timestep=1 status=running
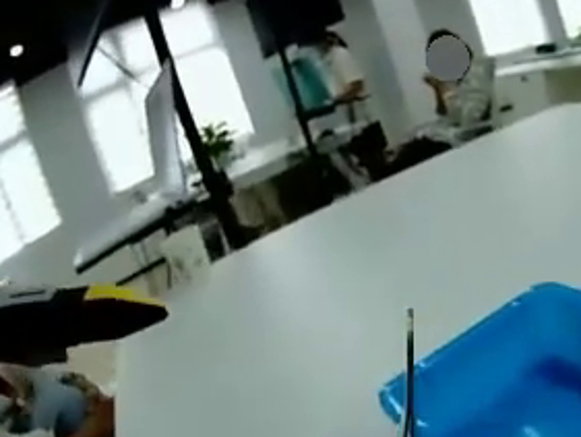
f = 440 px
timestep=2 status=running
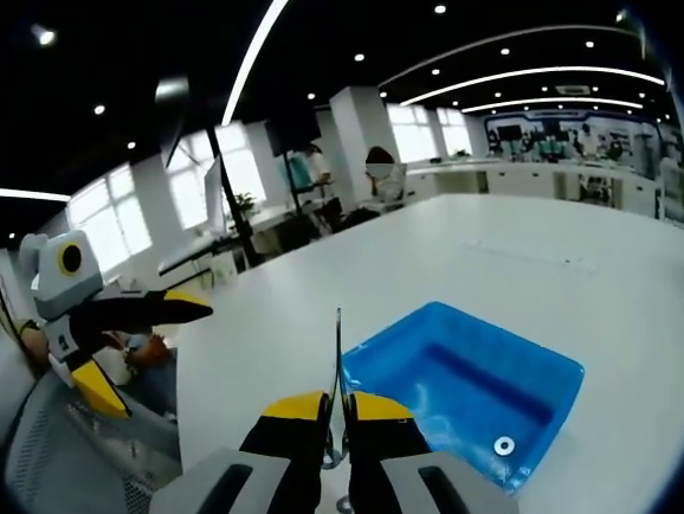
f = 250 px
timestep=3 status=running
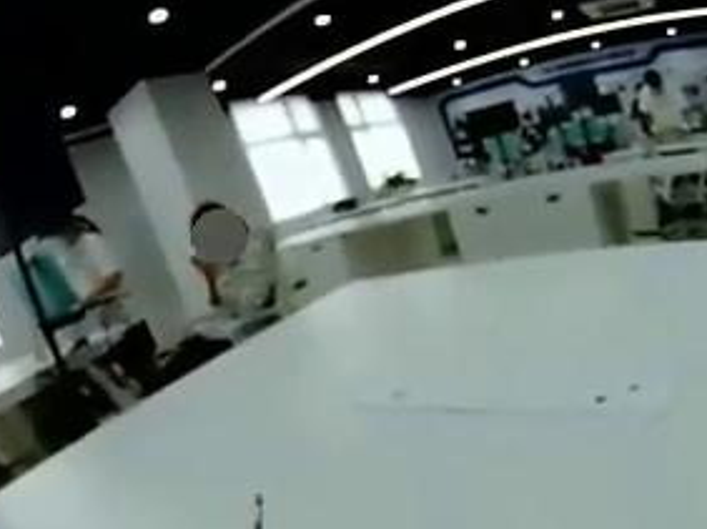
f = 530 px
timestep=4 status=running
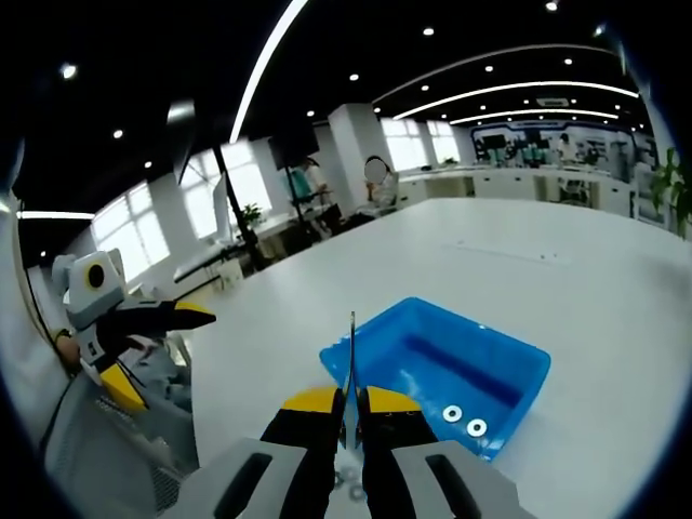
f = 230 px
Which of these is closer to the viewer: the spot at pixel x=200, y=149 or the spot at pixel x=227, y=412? The spot at pixel x=227, y=412.
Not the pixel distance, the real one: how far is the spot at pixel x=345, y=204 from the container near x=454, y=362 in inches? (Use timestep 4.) 186.8 inches.
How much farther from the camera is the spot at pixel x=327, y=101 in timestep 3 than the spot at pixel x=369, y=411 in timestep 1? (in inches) 245.0 inches.
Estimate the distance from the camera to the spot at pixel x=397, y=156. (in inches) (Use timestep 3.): 263.1 inches.
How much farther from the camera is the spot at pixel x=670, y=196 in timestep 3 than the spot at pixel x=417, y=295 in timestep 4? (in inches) 131.5 inches.
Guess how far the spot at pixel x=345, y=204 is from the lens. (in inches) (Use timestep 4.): 183.1 inches.
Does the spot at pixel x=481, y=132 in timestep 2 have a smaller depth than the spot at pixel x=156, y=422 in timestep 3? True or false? False.
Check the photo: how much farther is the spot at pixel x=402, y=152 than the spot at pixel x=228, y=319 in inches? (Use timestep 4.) 173.5 inches.
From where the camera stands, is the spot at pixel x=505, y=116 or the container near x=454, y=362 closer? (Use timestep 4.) The container near x=454, y=362.
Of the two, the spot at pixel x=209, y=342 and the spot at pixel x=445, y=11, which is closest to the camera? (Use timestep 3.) The spot at pixel x=209, y=342.
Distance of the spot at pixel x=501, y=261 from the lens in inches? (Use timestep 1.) 14.1 inches.
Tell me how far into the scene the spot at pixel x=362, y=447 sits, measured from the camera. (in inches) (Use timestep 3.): 16.5 inches.
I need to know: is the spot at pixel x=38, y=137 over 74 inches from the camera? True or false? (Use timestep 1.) True.
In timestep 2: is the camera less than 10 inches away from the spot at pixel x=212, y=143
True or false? False.
